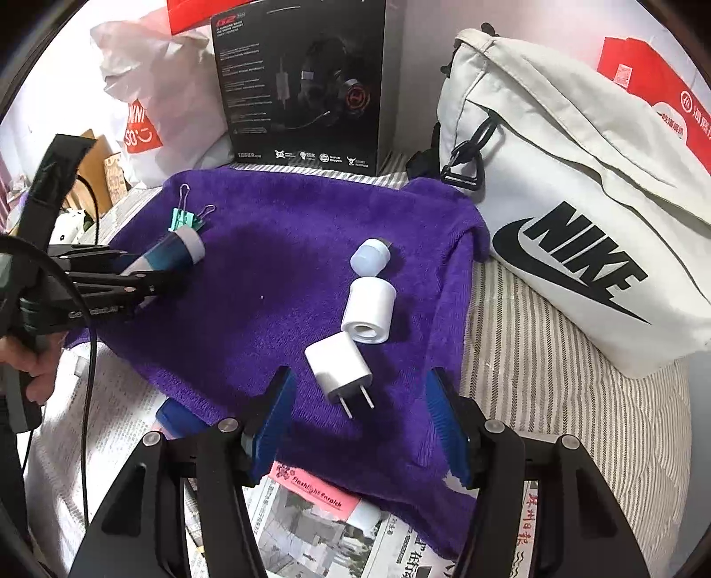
(1) Depth estimate for the spot at (358, 382), please. Use a full sentence.
Solution: The camera is separated from the spot at (358, 382) by 0.14 metres.
(2) How far back from the lens is the spot at (266, 315)? Use a full sentence.
Solution: The spot at (266, 315) is at a depth of 0.18 metres.
(3) Give me the depth of the spot at (572, 258). Use a full sentence.
Solution: Judging by eye, the spot at (572, 258) is 0.15 metres from the camera.
